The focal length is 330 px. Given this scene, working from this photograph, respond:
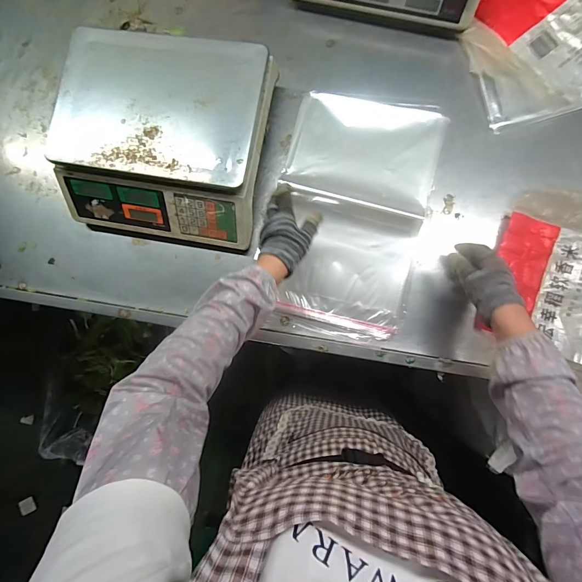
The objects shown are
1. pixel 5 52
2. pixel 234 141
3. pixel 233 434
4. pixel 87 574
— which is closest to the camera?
pixel 87 574

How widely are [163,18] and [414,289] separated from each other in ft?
2.302

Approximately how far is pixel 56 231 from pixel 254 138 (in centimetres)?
41.8

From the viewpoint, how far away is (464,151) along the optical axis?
561 millimetres

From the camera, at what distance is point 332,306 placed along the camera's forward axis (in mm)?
563

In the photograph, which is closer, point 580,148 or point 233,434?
point 580,148

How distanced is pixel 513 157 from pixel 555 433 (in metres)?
0.440

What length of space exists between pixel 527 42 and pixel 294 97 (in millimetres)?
389

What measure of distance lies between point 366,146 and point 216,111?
0.258 metres

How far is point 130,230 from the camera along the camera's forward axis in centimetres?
61.2

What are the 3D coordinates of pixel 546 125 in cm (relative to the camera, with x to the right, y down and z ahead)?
(42.3, -27.4, 55.2)

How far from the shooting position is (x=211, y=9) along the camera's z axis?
2.104ft

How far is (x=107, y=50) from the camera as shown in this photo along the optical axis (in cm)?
51.8

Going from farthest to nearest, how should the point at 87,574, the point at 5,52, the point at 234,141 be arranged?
1. the point at 5,52
2. the point at 234,141
3. the point at 87,574

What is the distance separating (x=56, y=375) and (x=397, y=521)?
151.4 cm

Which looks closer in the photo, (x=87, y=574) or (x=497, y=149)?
(x=87, y=574)

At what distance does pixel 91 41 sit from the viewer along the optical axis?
0.521 m

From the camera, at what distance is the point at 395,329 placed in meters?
0.546

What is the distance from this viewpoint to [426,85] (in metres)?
0.571

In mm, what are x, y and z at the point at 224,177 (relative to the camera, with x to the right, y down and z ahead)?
(-99, -169, 498)

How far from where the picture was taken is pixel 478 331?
53.4 centimetres

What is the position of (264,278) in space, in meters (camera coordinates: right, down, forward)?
(-0.034, -0.016, 0.424)
